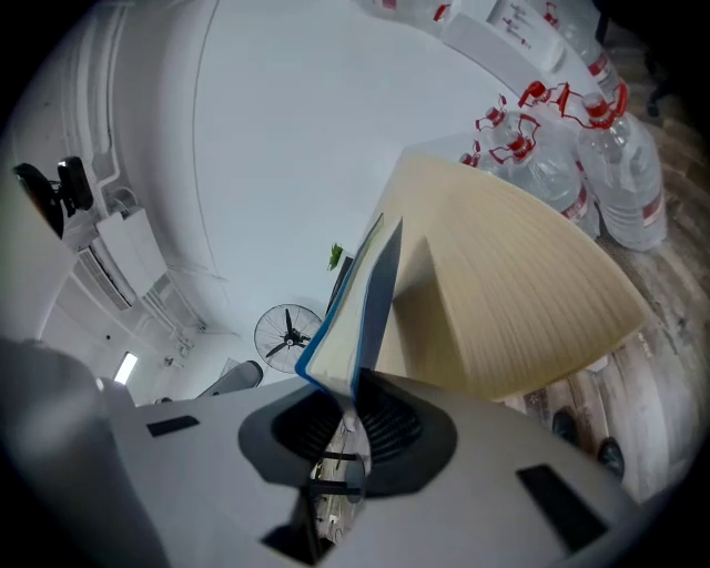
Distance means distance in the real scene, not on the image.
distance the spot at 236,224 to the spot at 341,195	34.2 in
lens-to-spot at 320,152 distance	29.0 in
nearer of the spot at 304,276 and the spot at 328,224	The spot at 328,224
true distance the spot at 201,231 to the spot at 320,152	52.3 in
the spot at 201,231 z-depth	46.9 in
